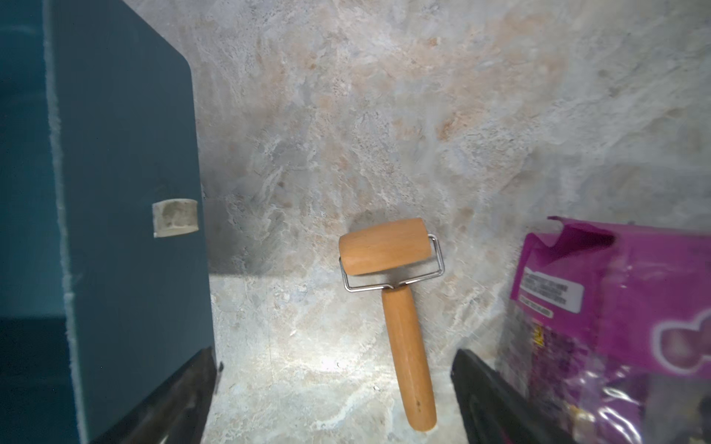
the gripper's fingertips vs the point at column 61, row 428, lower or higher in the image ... higher
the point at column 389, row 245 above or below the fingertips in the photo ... above
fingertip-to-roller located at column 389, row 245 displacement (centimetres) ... 3 to the right; 0 up; 8 forward
